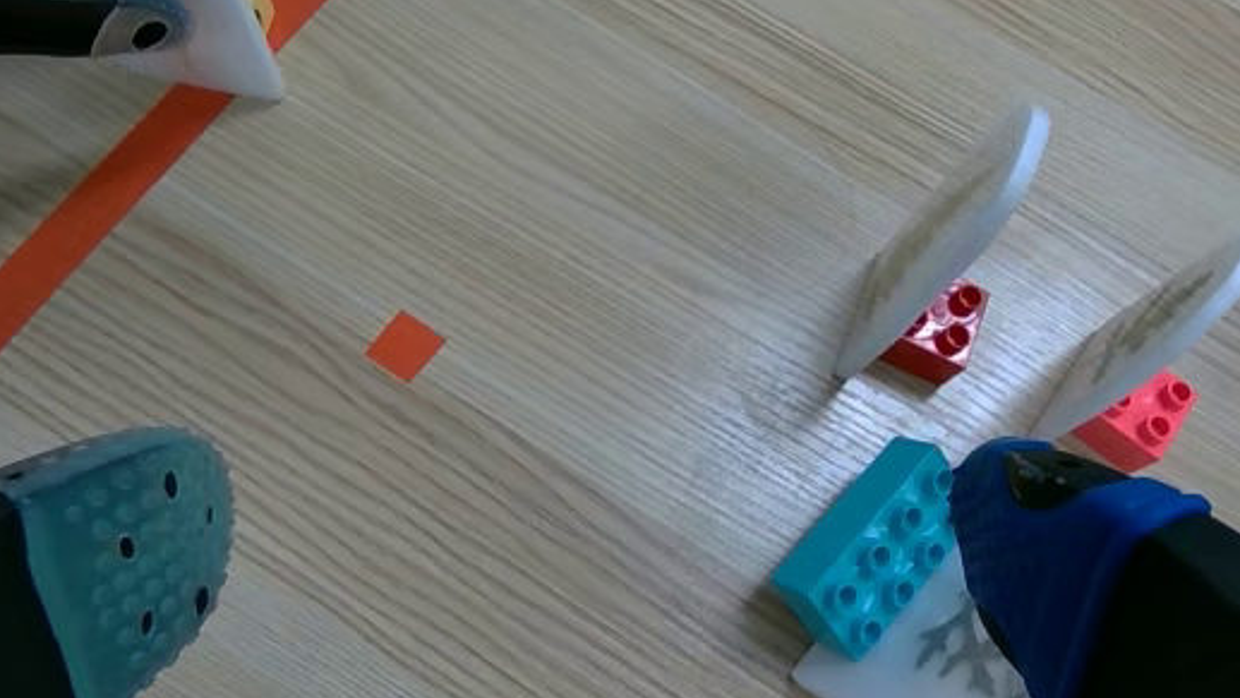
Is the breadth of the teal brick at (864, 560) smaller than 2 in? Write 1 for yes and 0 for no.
1
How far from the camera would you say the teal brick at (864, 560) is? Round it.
0.28 m.
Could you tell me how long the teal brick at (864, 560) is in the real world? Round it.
0.07 m.
